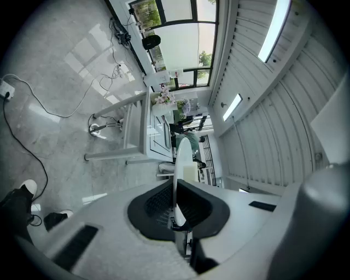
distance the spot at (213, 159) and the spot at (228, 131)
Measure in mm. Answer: 5712 millimetres
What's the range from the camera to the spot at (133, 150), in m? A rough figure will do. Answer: 0.49 metres
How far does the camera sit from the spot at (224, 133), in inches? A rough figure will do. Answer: 134 inches
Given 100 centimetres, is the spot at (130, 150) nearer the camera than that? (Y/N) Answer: Y
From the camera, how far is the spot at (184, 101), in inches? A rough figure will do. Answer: 22 inches
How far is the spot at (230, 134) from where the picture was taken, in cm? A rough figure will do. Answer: 306 centimetres
